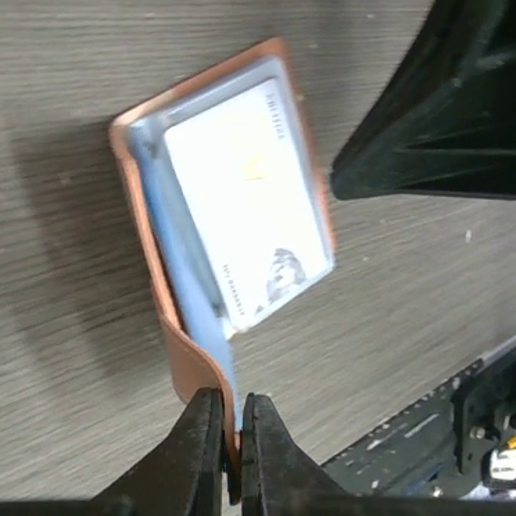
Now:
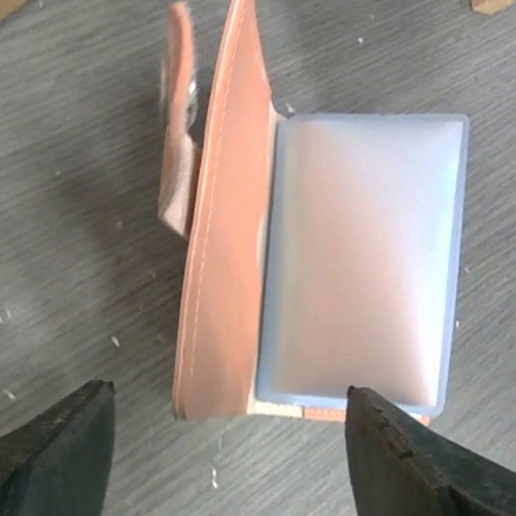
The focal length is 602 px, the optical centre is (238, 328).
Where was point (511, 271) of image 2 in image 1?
[407, 235]
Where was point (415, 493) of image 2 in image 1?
on the gripper
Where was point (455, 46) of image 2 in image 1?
hidden
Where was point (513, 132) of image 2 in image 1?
hidden
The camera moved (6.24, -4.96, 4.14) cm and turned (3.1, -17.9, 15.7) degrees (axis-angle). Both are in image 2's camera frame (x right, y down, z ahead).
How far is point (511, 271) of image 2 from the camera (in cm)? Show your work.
In image 1: (407, 235)
Lens distortion: small
Corrected for the turn = (407, 235) rotated by (-3.1, 17.9, -15.7) degrees = (598, 181)
Disparity in y = 181 − 271 = -90 px
Pixels from centre = 181 − 328 = -147 px
Depth = (focal length × move down − pixels from centre × move ahead) ÷ disparity = (602 × (-4.96) − (-147) × 4.14) ÷ (-90) = (-2985.92 − (-608.58)) ÷ (-90) = -2377.34 ÷ (-90) = 26.4 cm
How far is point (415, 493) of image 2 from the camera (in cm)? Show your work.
In image 1: it moves with the camera, so can't triangulate
Estimated depth ≈ 9.3 cm
